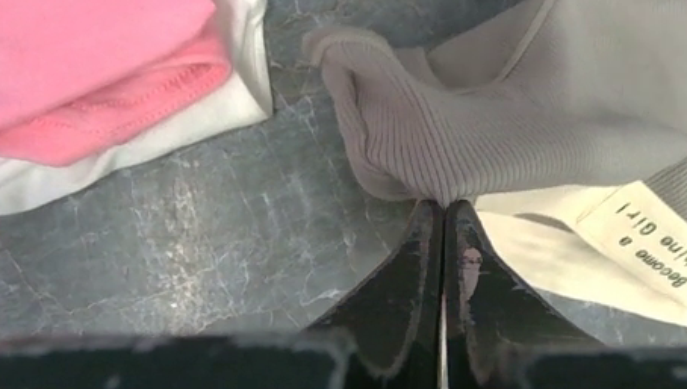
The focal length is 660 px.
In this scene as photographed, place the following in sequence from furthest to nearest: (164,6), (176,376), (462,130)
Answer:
(164,6) → (462,130) → (176,376)

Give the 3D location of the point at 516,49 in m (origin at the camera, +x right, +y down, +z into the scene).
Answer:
(0.061, -0.051, 0.220)

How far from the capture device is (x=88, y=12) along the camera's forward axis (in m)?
0.216

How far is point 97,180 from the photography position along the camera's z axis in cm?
25.6

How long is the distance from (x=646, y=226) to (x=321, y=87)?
0.444 feet

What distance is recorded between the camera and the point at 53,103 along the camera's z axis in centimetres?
22.0

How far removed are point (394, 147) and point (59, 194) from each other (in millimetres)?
143

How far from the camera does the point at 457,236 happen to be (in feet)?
0.381

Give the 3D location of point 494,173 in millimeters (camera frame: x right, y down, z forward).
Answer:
(37, -5, 156)

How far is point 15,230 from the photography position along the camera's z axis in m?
0.256

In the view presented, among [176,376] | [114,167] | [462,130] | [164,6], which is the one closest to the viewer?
[176,376]

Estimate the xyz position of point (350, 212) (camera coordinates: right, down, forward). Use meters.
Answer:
(0.004, 0.007, 0.263)

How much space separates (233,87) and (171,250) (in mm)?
66

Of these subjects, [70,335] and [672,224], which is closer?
[672,224]

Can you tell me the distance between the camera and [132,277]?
0.849 feet

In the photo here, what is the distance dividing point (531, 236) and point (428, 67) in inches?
3.18

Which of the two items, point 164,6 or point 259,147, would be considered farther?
point 259,147

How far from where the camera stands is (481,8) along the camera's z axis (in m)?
0.263

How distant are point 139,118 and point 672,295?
0.213 metres

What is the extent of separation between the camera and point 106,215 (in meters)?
0.257

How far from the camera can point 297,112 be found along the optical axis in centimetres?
26.0

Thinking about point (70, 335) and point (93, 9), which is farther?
point (70, 335)

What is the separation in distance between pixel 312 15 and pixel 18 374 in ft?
0.775
